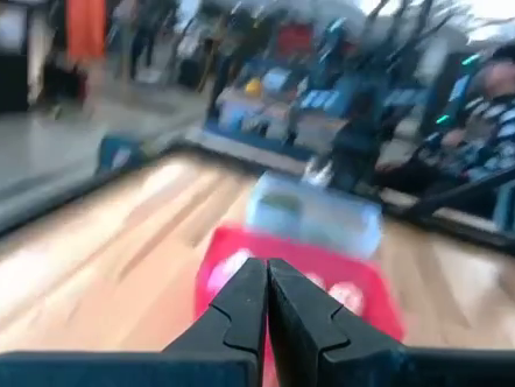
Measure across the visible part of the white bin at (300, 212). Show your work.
Real size ~ 17.9 cm
Edge pixels: (250, 198), (380, 233)
Size in the image = sqrt((380 - 250)**2 + (233 - 198)**2) = 135 px
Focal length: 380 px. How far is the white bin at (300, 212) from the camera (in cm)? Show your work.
Distance = focal length * real size / size in the image = 380 * 17.9 / 135 = 50.4 cm
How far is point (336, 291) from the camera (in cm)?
40.3
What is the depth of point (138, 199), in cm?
56.2
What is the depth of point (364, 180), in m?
0.740
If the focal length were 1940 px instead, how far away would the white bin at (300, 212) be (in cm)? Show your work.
Distance = focal length * real size / size in the image = 1940 * 17.9 / 135 = 257.2 cm
